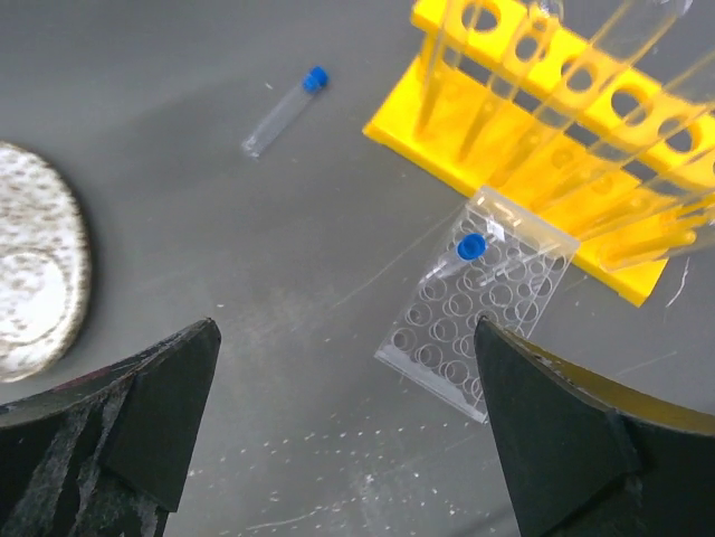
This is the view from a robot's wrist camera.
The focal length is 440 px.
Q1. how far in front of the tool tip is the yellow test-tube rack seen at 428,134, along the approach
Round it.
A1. 19 cm

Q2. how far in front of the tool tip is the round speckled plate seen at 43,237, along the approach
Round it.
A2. 13 cm

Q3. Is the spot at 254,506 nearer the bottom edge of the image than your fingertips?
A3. yes

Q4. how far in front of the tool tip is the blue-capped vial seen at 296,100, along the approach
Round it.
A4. 23 cm

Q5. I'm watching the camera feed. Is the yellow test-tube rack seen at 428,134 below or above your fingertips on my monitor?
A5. above

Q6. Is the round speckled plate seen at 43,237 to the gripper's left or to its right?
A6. left

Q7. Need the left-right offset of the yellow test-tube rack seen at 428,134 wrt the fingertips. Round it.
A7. 5 cm to the right

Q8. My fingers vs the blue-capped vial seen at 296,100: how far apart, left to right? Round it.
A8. 4 cm to the left

